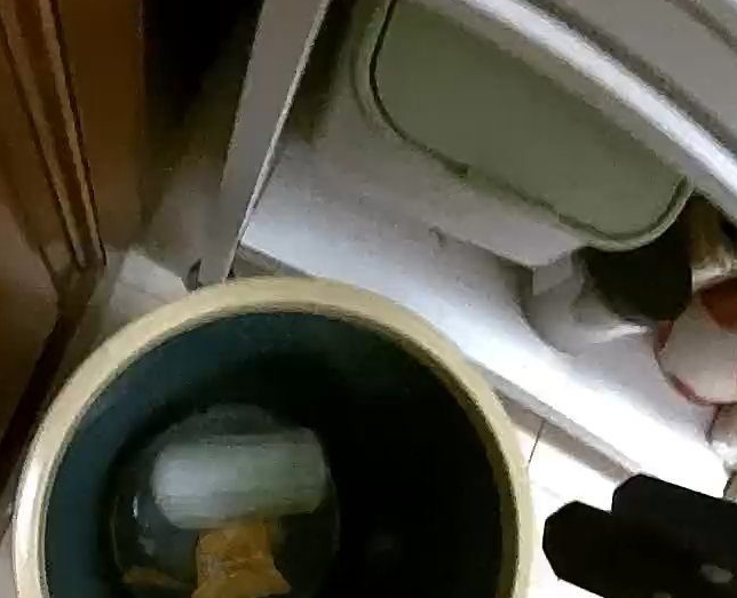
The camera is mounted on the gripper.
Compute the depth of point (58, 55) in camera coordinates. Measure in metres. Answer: Approximately 0.21 metres.
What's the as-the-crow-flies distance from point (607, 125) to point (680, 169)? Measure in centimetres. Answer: Approximately 10 centimetres.
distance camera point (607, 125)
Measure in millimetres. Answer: Approximately 302 millimetres.
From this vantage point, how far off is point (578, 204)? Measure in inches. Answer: Approximately 13 inches.
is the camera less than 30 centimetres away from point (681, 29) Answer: Yes.
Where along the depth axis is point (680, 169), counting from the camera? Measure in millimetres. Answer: Approximately 213 millimetres.
